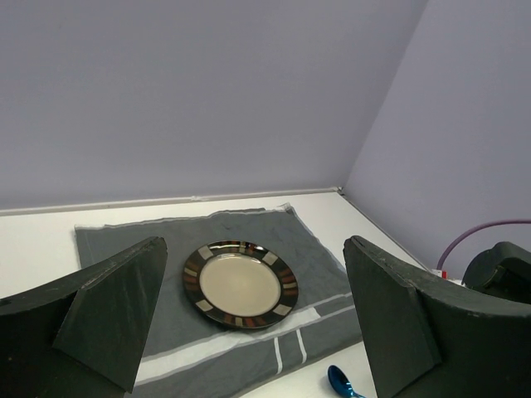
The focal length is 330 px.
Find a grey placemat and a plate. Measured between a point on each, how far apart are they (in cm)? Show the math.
Grey placemat: at (192, 358), depth ≈ 48.0 cm
Plate: at (241, 285), depth ≈ 62.1 cm
Difference in the image plane ≈ 9.5 cm
Depth difference = 62.1 − 48.0 = 14.1 cm
Total distance = √(difference in the image plane² + depth difference²) = √(9.5² + 14.1²) = 17.0 cm
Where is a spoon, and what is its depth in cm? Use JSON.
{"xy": [340, 383], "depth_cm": 50.0}
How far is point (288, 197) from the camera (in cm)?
98.1
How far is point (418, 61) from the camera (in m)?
0.887
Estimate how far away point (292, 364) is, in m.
0.513
